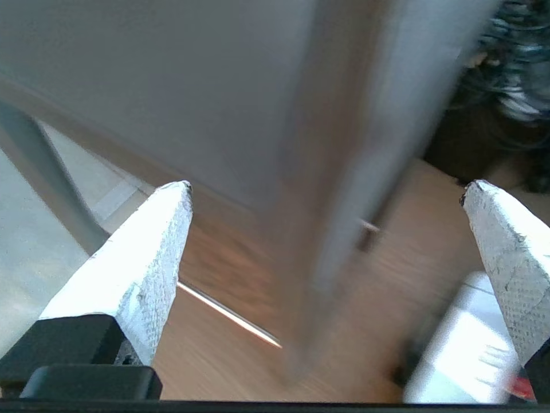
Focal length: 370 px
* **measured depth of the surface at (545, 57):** 0.72 meters
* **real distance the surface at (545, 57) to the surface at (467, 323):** 0.57 meters
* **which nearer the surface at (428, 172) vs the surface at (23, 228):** The surface at (23, 228)
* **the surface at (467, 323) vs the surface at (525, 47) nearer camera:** The surface at (467, 323)
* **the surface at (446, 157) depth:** 0.92 meters
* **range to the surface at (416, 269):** 0.81 meters
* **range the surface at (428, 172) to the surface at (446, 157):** 0.06 meters
